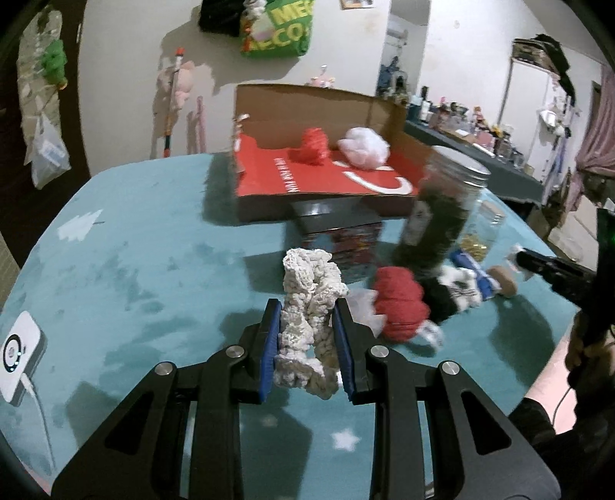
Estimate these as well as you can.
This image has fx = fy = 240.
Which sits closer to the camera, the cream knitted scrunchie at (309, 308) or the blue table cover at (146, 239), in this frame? the cream knitted scrunchie
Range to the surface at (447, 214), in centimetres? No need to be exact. 17 cm
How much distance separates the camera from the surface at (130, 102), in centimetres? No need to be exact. 82 cm
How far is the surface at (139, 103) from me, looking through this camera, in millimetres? 845 mm
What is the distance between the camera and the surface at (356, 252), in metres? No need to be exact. 0.19 m
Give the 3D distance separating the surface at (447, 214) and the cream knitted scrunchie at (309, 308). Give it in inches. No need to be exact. 6 in
